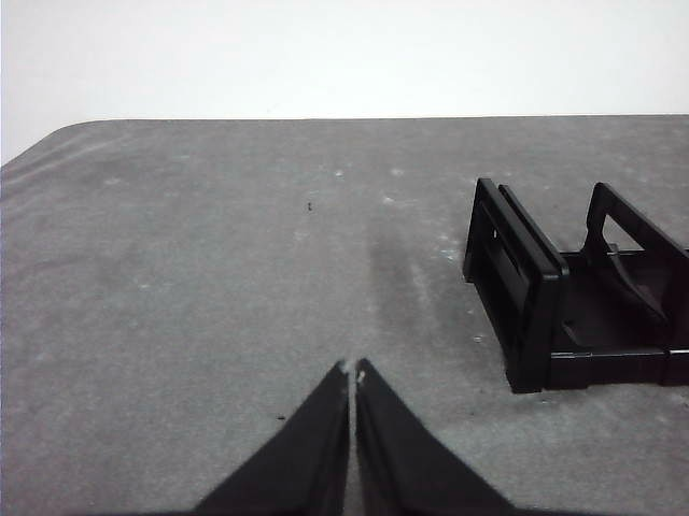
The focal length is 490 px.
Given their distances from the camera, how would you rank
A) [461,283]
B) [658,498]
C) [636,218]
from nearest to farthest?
1. [658,498]
2. [636,218]
3. [461,283]

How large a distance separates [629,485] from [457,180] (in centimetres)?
34.9

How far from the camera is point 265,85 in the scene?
67.6 cm

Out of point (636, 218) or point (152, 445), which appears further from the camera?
point (636, 218)

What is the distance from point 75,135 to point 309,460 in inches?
27.23

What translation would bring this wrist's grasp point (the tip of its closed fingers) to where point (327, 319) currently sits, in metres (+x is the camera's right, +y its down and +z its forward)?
(-0.018, 0.011, 0.200)

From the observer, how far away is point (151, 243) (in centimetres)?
40.8

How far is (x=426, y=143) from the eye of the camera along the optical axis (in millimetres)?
616

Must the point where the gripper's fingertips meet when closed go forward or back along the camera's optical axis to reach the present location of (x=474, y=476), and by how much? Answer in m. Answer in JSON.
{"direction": "back", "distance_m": 0.049}

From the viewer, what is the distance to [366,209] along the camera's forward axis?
461 mm

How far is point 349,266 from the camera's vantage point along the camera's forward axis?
0.379 m

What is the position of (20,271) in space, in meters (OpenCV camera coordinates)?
(-0.252, 0.010, 0.373)

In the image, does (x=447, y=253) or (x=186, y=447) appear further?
(x=447, y=253)

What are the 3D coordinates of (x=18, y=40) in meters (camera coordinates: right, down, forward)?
(-0.436, -0.286, 0.637)

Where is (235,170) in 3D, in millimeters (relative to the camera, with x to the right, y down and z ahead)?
(-130, -98, 542)

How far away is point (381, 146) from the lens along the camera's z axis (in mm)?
605

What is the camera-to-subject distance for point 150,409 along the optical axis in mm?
261

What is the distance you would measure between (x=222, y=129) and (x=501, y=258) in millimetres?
487

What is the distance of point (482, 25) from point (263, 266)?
47.5 centimetres

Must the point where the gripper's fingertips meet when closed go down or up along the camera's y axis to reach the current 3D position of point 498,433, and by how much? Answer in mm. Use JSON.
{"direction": "down", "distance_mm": 59}

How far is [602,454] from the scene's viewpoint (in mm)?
237

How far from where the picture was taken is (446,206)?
1.526 ft

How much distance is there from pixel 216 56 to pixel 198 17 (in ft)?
0.162

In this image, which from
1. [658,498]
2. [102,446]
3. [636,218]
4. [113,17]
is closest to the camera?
[658,498]

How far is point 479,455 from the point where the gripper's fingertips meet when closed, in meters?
0.144

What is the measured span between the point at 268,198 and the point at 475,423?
308 millimetres

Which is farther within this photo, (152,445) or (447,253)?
(447,253)
